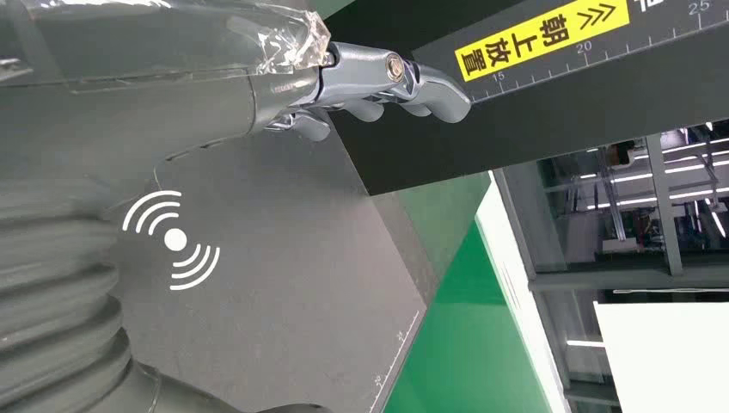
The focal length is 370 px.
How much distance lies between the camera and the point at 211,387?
0.641ft

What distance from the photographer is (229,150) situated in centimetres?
23.1
